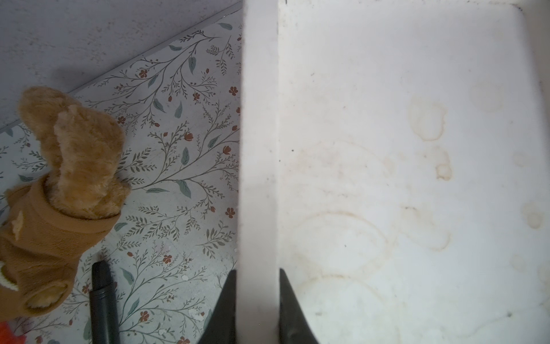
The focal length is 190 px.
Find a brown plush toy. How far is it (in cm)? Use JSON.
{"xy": [66, 209], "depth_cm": 24.5}
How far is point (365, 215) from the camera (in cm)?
10.5
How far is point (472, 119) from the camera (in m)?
0.111
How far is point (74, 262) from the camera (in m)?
0.257
